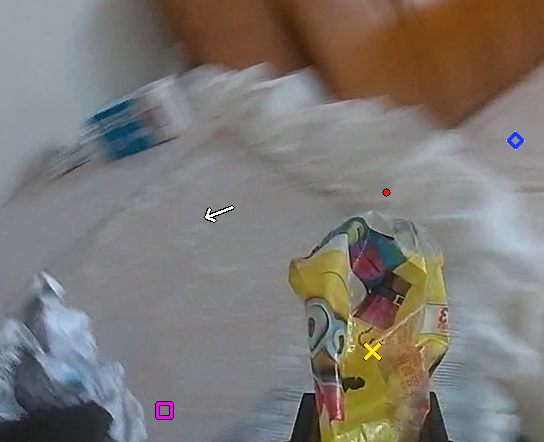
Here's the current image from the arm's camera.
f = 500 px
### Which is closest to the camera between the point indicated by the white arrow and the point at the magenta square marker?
the point at the magenta square marker

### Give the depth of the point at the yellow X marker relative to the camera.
96mm

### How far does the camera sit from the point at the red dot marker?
354mm

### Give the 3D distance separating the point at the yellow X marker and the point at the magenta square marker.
240mm

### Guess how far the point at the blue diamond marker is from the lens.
819mm

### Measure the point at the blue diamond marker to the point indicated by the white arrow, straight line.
637mm

